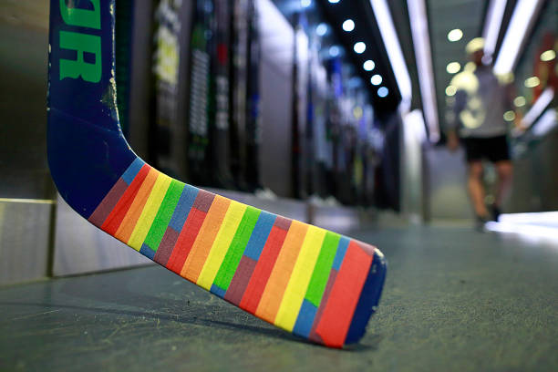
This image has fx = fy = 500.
<question>Find the true width of the blurred person seen at 481,130. In m, please.</question>
<answer>0.58m wide.</answer>
<question>camera to the blurred person seen at 481,130 distance pls
In m, please.</question>
<answer>Depth: 4.91m.</answer>
<question>Work out how long the blurred person seen at 481,130 is. In m, please.</question>
<answer>Estimated 1.78m.</answer>
